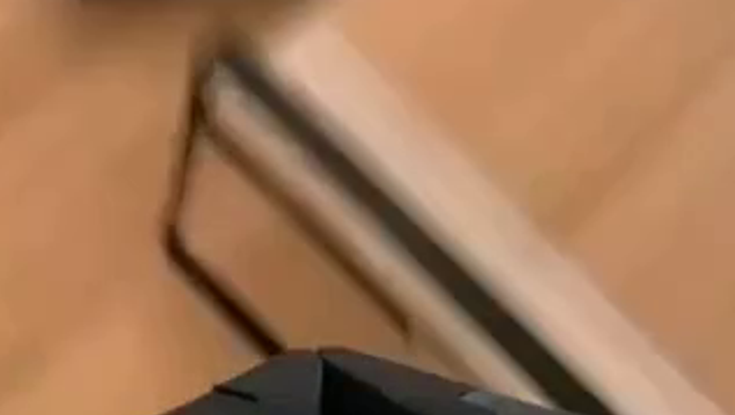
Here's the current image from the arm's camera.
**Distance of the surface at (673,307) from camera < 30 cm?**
yes

